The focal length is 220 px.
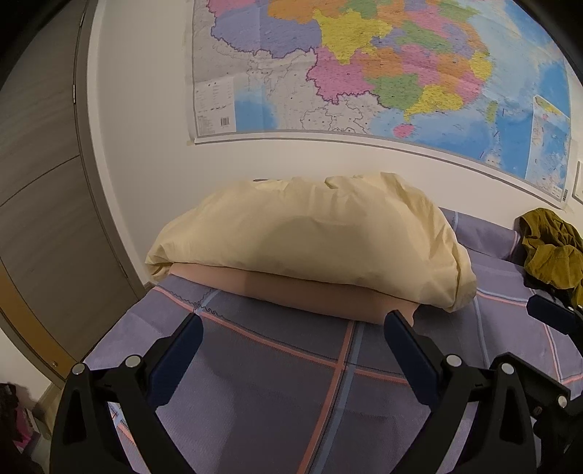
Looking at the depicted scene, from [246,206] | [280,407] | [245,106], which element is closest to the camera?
[280,407]

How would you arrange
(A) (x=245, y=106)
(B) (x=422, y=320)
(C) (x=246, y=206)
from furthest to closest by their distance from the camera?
(A) (x=245, y=106)
(C) (x=246, y=206)
(B) (x=422, y=320)

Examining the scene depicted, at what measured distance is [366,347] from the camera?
18.6 centimetres

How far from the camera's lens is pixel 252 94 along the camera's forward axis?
15.22 inches

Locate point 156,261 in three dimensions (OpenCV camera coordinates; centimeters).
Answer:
(-22.2, 1.8, 32.1)

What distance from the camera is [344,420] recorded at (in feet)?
0.430

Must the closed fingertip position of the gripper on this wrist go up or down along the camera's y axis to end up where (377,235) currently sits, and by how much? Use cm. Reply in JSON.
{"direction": "up", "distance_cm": 4.9}

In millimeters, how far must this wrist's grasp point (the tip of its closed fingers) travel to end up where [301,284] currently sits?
94

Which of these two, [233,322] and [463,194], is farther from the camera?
[463,194]

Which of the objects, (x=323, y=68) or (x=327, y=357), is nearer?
(x=327, y=357)

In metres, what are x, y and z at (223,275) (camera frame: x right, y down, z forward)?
(-0.079, 0.029, 0.251)

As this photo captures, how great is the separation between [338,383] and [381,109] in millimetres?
399

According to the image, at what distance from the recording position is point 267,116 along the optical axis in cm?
40.7

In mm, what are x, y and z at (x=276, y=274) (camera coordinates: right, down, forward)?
(-15, 23, 221)

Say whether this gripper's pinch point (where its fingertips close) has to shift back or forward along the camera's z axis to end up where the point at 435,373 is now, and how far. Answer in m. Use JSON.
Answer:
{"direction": "back", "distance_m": 0.073}

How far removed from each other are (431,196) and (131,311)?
1.679 feet

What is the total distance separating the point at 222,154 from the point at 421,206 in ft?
1.550

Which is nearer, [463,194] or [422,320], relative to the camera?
[422,320]

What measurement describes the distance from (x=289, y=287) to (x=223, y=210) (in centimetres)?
14.5

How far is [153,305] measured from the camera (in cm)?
23.2

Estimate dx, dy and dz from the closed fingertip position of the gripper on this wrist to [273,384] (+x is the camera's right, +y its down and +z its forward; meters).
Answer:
(-0.015, 0.076, 0.031)

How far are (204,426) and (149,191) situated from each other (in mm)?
885

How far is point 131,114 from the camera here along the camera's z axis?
58.8 centimetres

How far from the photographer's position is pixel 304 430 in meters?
0.127

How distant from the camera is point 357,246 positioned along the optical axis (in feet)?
0.689

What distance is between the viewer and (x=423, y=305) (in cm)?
21.5

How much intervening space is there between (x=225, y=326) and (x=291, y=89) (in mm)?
417
